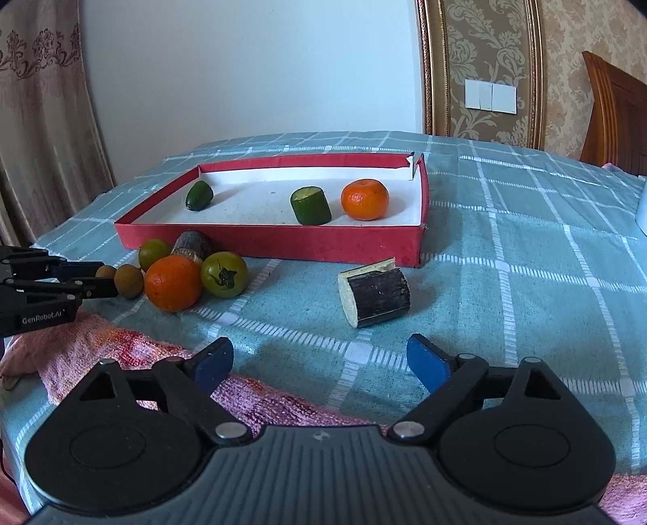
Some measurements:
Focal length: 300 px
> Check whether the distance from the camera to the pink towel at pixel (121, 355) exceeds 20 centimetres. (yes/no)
No.
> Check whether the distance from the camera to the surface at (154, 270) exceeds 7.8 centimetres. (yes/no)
Yes.
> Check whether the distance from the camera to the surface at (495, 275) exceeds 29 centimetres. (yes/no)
No.
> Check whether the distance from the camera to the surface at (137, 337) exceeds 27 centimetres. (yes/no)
No.
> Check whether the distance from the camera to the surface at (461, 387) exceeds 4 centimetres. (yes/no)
Yes.
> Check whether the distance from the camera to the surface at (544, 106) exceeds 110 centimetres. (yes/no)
No.
